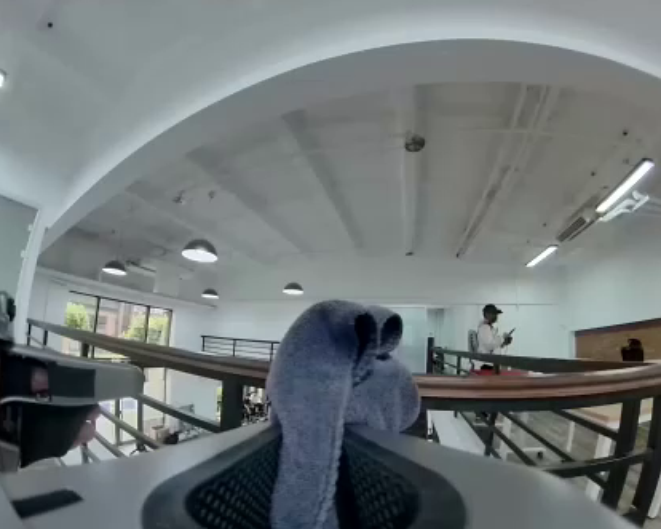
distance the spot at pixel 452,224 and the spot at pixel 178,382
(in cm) Best guess: 934 cm.
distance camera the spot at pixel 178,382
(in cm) Around 660 cm.
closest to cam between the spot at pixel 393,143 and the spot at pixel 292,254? Going with the spot at pixel 393,143.
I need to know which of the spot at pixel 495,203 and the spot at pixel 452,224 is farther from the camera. The spot at pixel 452,224, by depth.
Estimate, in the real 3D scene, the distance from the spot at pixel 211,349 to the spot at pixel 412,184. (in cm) About 825 cm apart.
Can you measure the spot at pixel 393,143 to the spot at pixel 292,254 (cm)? Just about 490 cm.
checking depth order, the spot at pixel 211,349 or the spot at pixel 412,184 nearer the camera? It's the spot at pixel 412,184.
